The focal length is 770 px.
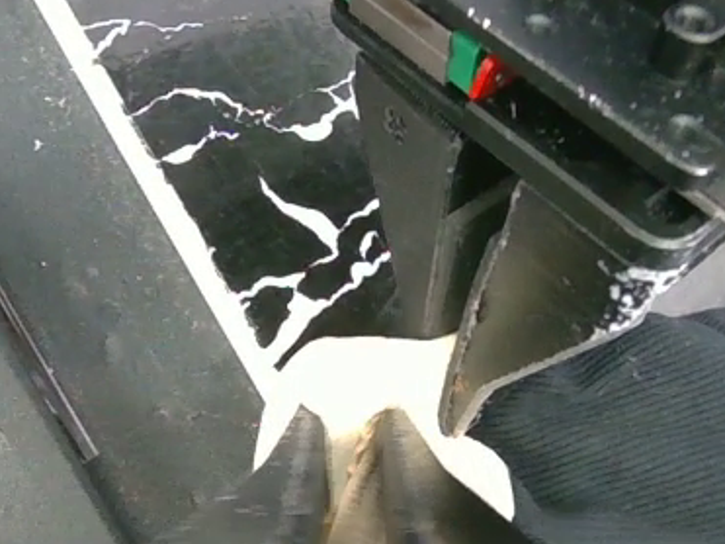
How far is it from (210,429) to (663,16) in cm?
11.5

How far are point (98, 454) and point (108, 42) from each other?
88 millimetres

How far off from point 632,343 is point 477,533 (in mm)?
126

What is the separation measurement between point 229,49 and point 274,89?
0.013 metres

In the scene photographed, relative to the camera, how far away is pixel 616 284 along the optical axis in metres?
0.091

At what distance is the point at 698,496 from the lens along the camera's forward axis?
0.183 m

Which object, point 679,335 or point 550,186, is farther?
point 679,335

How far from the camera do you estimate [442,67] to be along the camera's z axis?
0.098m

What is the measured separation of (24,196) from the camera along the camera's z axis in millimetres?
157

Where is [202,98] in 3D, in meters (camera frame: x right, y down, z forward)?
(-0.036, -0.039, 0.175)

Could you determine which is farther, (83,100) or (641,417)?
(641,417)

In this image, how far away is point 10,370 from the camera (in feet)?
0.473

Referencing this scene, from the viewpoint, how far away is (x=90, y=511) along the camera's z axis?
5.63 inches

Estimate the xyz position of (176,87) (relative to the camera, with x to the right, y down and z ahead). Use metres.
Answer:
(-0.041, -0.041, 0.173)

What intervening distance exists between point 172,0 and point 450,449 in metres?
0.117

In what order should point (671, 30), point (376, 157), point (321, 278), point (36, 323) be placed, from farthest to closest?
point (321, 278)
point (36, 323)
point (376, 157)
point (671, 30)

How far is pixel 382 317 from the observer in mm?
178

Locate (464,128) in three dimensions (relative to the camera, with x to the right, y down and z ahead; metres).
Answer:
(0.013, -0.018, 0.099)

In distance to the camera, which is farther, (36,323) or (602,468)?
(602,468)

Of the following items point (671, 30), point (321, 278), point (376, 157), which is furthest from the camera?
point (321, 278)

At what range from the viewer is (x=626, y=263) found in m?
0.087

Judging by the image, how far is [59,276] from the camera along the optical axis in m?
0.156

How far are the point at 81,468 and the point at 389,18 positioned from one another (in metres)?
0.101
